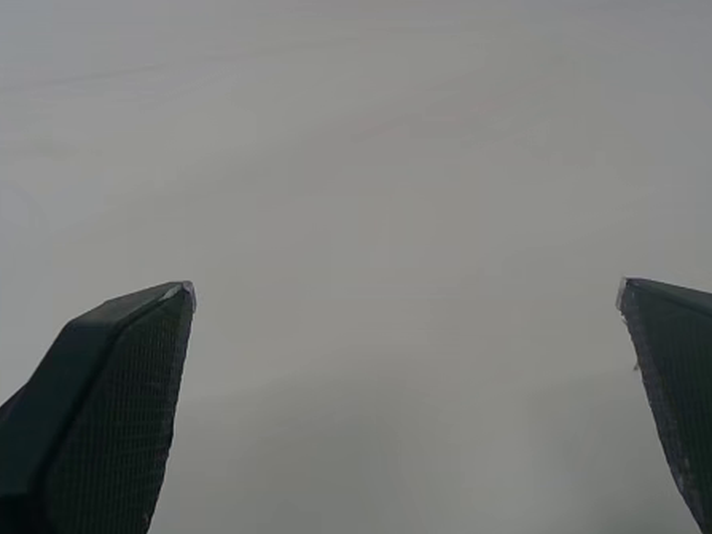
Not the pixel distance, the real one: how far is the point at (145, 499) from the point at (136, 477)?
0.5 cm
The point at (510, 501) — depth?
11.2 cm
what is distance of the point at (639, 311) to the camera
9.7 cm
